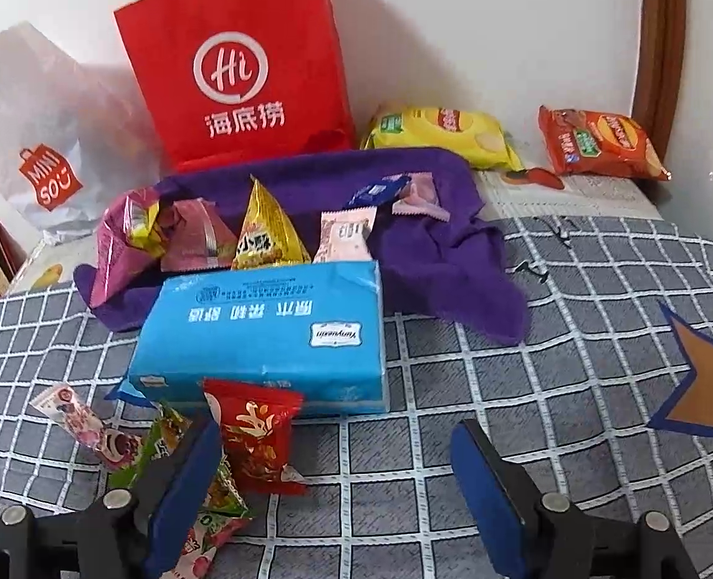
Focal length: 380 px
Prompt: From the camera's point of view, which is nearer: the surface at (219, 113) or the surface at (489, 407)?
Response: The surface at (489, 407).

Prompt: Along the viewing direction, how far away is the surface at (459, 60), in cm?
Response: 44.4 cm.

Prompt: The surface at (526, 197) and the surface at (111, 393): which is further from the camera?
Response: The surface at (526, 197).

